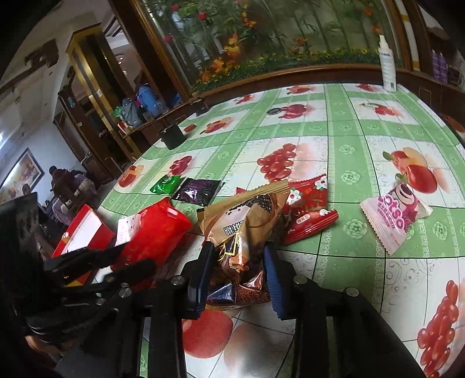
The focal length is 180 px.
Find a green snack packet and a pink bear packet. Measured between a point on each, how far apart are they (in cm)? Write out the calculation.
Green snack packet: at (167, 185), depth ≈ 28.0 cm
Pink bear packet: at (386, 210), depth ≈ 10.4 cm
Difference across the image ≈ 23.6 cm
Depth difference = 28.0 - 10.4 = 17.6 cm
Total distance = sqrt(difference across the image^2 + depth difference^2) = sqrt(23.6^2 + 17.6^2) = 29.4 cm
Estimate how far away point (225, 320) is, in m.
0.119
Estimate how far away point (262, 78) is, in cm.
99.8
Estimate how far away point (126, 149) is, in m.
2.006
